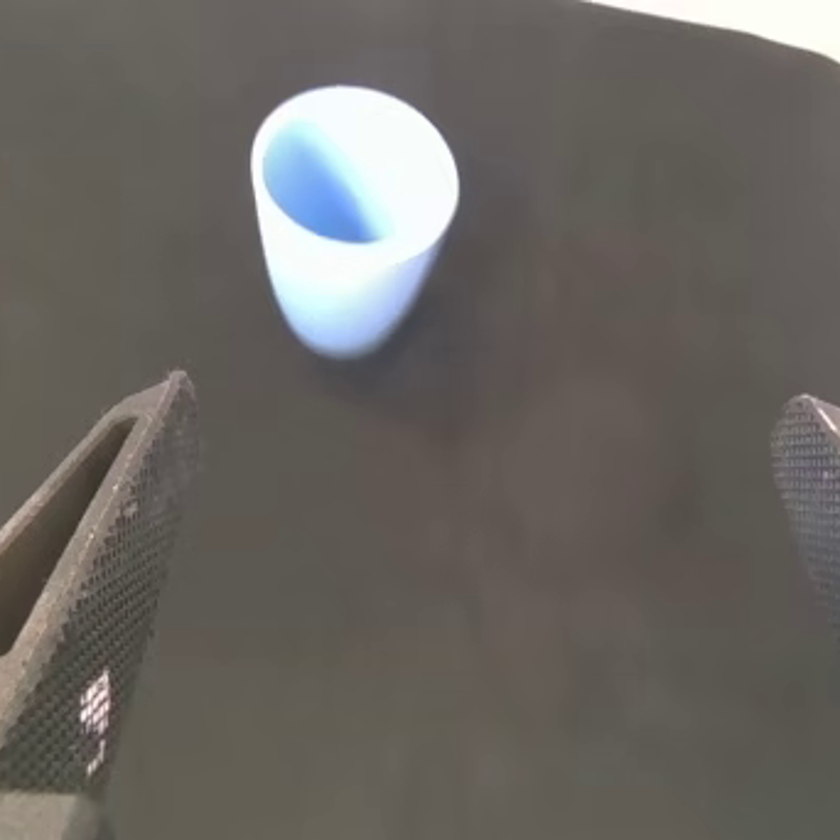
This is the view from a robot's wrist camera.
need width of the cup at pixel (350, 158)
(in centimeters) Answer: 7 centimeters
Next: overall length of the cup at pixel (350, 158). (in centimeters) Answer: 11 centimeters
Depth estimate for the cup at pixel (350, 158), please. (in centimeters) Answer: 34 centimeters
